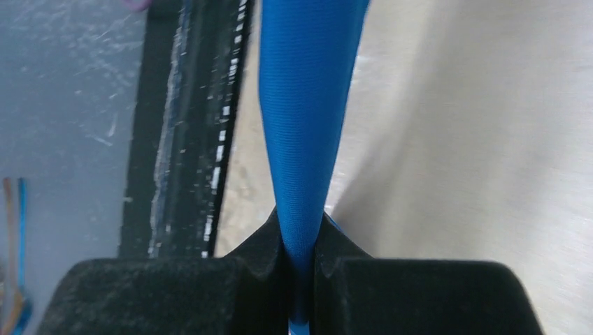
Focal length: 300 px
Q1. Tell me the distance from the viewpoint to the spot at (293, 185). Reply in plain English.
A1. The distance between the lens and the spot at (293, 185) is 70 millimetres.

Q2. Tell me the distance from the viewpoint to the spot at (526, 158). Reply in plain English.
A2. The distance between the lens and the spot at (526, 158) is 162 millimetres.

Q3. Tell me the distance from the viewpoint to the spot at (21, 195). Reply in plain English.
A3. The distance between the lens and the spot at (21, 195) is 401 millimetres.

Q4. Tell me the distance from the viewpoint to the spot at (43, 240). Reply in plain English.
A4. The distance between the lens and the spot at (43, 240) is 381 millimetres.

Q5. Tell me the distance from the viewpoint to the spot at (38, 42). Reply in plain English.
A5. The distance between the lens and the spot at (38, 42) is 369 millimetres.

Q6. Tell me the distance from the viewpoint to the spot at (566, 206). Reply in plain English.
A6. The distance between the lens and the spot at (566, 206) is 155 millimetres.

